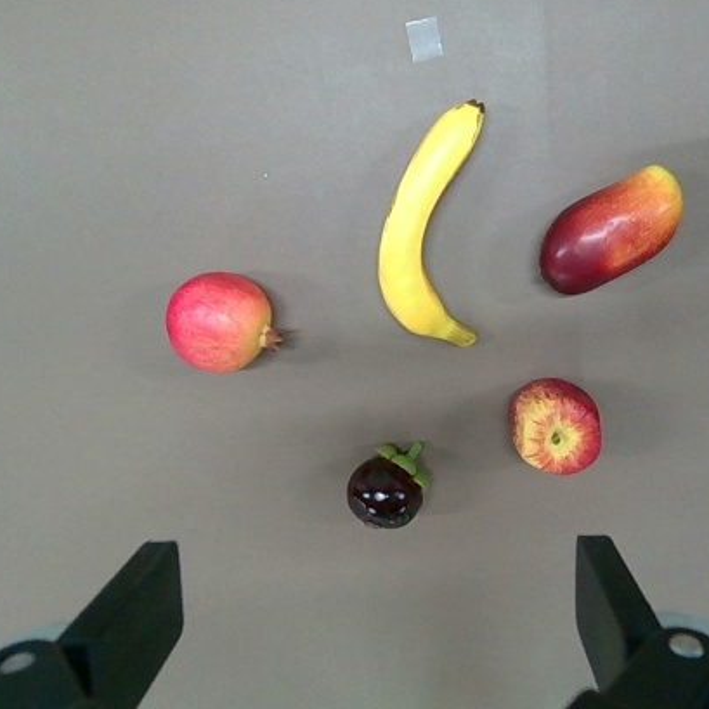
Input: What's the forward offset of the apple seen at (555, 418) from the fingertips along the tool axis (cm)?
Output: About 32.9 cm along the axis.
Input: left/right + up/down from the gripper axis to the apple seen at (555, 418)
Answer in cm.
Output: Aligning the claw with the apple seen at (555, 418) in gripper coordinates takes 10.6 cm to the right and 5.4 cm down.
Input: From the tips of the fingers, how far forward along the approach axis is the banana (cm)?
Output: 35.9 cm along the approach axis.
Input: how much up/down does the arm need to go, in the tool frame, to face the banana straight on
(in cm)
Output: It's 3.6 cm up.
